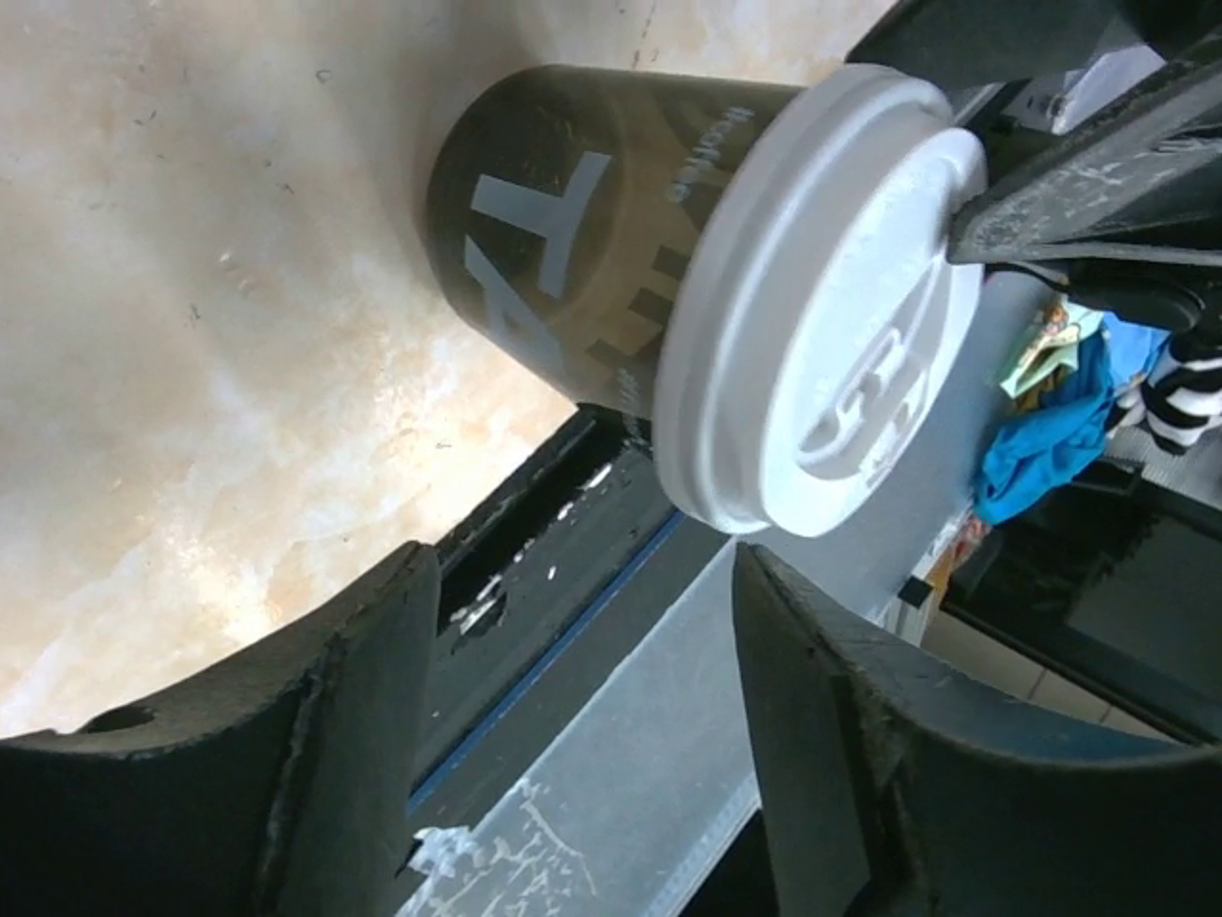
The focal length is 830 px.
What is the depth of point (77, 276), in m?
0.142
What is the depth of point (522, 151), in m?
0.164
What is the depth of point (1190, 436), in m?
0.861
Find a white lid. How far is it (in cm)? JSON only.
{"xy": [823, 306], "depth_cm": 12.4}
